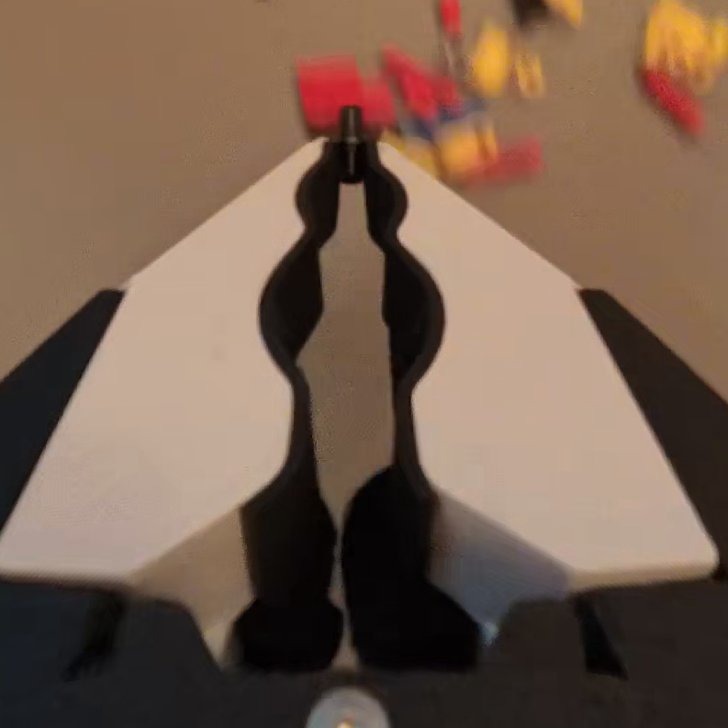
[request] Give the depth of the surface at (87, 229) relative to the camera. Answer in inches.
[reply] 7.3 in
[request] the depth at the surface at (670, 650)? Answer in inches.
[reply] 2.5 in
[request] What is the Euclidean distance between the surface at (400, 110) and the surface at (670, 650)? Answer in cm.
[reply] 15.5 cm
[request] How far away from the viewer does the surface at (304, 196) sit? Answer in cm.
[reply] 11.3 cm
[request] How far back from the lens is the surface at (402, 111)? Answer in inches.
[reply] 7.4 in
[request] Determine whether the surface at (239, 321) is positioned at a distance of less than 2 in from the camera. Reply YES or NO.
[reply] NO
